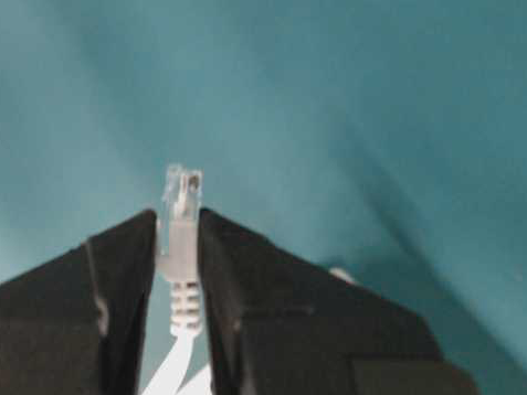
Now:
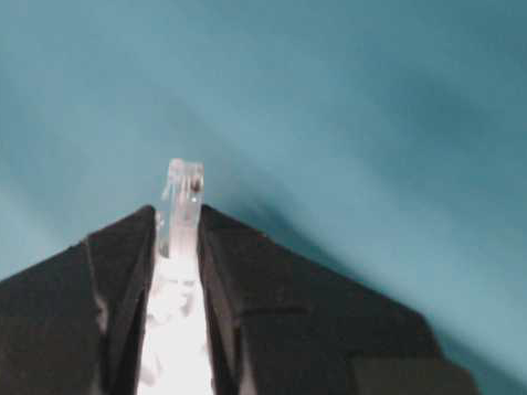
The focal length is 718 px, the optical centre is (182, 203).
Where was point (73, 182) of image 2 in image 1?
[219, 205]
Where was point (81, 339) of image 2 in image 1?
on the gripper
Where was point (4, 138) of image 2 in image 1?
[153, 140]
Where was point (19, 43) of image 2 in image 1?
[194, 47]
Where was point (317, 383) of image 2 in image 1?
on the gripper
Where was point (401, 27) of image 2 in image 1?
out of view
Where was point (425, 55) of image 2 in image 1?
out of view
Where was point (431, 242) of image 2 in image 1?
out of view
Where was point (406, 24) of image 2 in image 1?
out of view
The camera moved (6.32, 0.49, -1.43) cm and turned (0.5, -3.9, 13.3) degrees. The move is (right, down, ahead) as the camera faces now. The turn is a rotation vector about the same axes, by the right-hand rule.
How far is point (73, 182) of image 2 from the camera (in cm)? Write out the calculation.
In image 1: (219, 205)
Lens distortion: small
Corrected for the turn = (219, 205) rotated by (-0.5, 3.9, -13.3) degrees = (268, 197)
Shift in x = 268 − 73 = 195 px
Pixels from centre = 268 − 182 = 86 px
Depth = (focal length × move right − pixels from centre × move ahead) ÷ shift = (718 × 6.32 − 86 × (-1.43)) ÷ 195 = (4537.76 − (-122.98)) ÷ 195 = 4660.74 ÷ 195 = 23.9 cm
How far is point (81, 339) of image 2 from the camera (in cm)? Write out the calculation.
In image 1: it moves with the camera, so can't triangulate
Depth ≈ 7.9 cm
